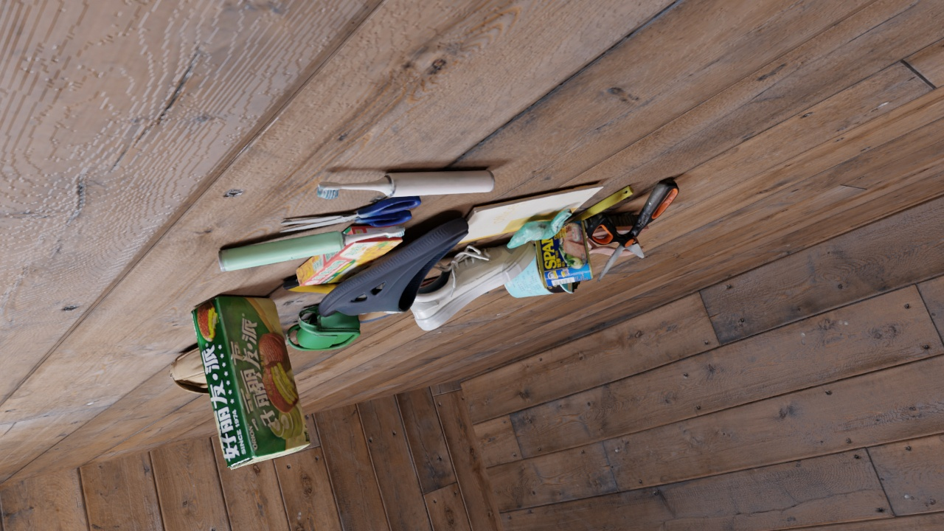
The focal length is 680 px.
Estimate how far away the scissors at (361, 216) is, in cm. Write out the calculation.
Edges: (282, 221), (418, 206)
Actual size parallel to the image plane ≈ 16.6 cm
Size in pixels = sqrt((418 - 282)^2 + (221 - 206)^2) = 137 px
Distance from the camera = focal length * actual size / size in pixels = 680 * 16.6 / 137 = 82.4 cm
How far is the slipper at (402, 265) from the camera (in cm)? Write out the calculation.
Edges: (318, 313), (468, 226)
Actual size parallel to the image plane ≈ 24.9 cm
Size in pixels = sqrt((468 - 318)^2 + (313 - 226)^2) = 173 px
Distance from the camera = focal length * actual size / size in pixels = 680 * 24.9 / 173 = 97.9 cm
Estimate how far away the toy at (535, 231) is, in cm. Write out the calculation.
Edges: (507, 247), (570, 210)
Actual size parallel to the image plane ≈ 11.5 cm
Size in pixels = sqrt((570 - 507)^2 + (247 - 210)^2) = 73 px
Distance from the camera = focal length * actual size / size in pixels = 680 * 11.5 / 73 = 107.1 cm
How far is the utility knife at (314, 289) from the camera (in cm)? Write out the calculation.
Edges: (283, 282), (333, 289)
Actual size parallel to the image plane ≈ 7.9 cm
Size in pixels = sqrt((333 - 283)^2 + (289 - 282)^2) = 50 px
Distance from the camera = focal length * actual size / size in pixels = 680 * 7.9 / 50 = 107.4 cm
